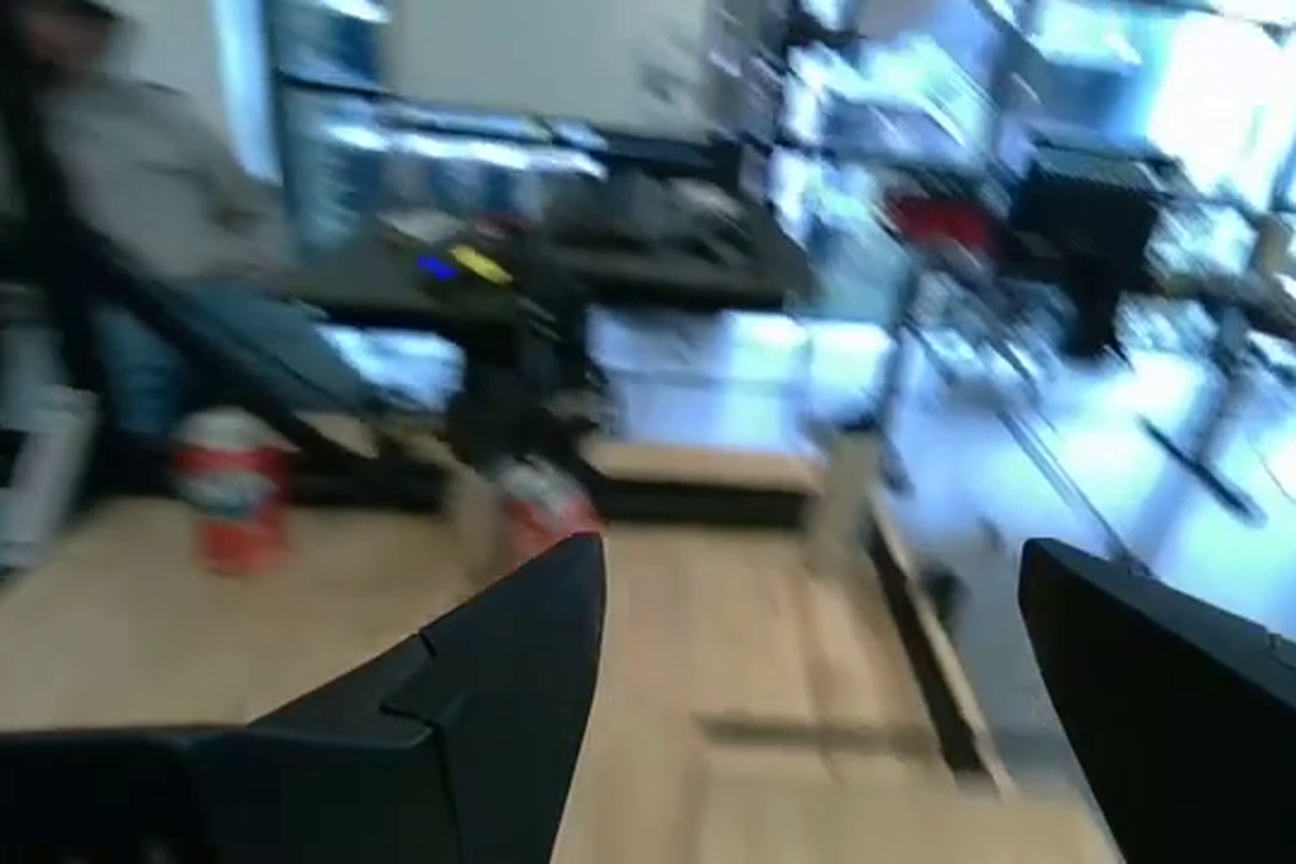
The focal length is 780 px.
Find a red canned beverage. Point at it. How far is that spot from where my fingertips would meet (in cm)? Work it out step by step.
Where the fingertips would meet: at (834, 564), depth ~ 10.9 cm
Red canned beverage: at (229, 459), depth ~ 60.4 cm
Ahead = object depth - fingertip depth = 60.4 - 10.9 = 49.5 cm
Right of the fingertips ~ -42.6 cm
Down from the fingertips ~ 0.3 cm
Straight-line distance = sqrt(ahead**2 + right**2 + down**2) = sqrt(49.5**2 + (-42.6)**2 + 0.3**2) = 65.3 cm
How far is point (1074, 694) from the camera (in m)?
0.092
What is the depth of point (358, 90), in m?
2.902
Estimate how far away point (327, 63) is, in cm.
285.3
